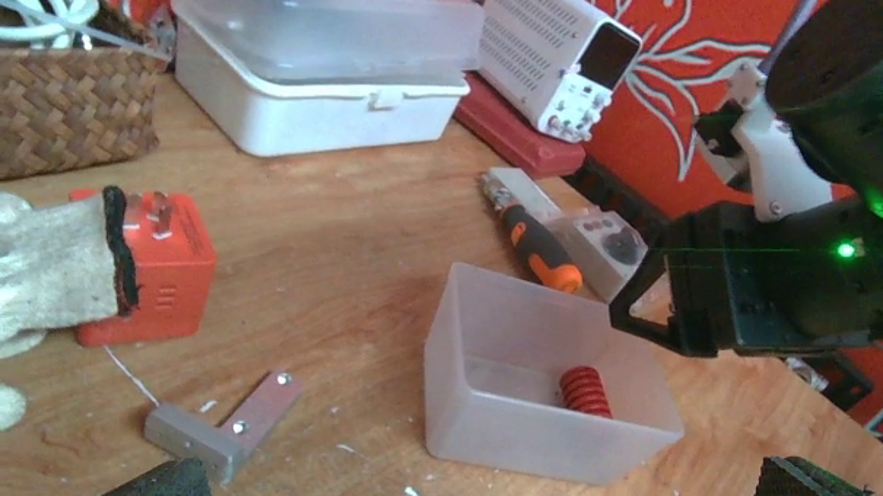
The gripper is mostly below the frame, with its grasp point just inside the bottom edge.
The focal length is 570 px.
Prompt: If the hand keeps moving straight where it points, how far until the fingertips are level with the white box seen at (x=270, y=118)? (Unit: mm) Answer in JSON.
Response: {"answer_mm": 402}

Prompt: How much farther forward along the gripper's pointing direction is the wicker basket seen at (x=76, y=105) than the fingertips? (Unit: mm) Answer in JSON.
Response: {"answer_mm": 287}

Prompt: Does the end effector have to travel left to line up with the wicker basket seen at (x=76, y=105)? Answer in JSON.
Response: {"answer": true}

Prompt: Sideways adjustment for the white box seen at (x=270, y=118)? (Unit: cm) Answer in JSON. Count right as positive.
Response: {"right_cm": -17.3}

